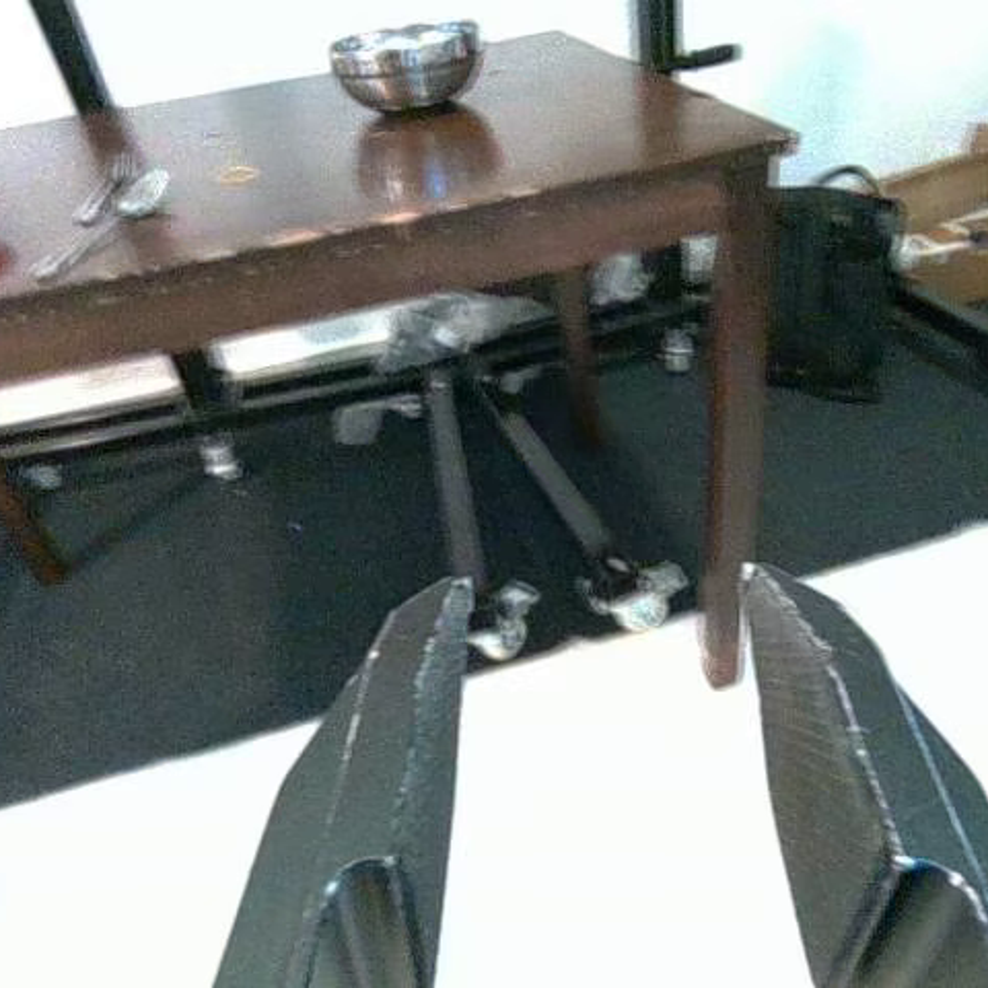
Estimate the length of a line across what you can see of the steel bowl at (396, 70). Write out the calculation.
Physical size ≈ 13.9 cm
Endpoints: (339, 81), (481, 56)
Apparent size = √((481 − 339)² + (81 − 56)²) = 144 px
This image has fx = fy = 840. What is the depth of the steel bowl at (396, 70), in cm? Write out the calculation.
Depth = focal length × physical size ÷ apparent size = 840 × 13.9 ÷ 144 = 81.1 cm
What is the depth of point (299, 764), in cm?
7.8
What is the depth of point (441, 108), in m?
0.830
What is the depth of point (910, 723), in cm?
7.8
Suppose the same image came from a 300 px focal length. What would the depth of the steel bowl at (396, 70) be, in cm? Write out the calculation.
Depth = focal length × physical size ÷ apparent size = 300 × 13.9 ÷ 144 = 29.0 cm
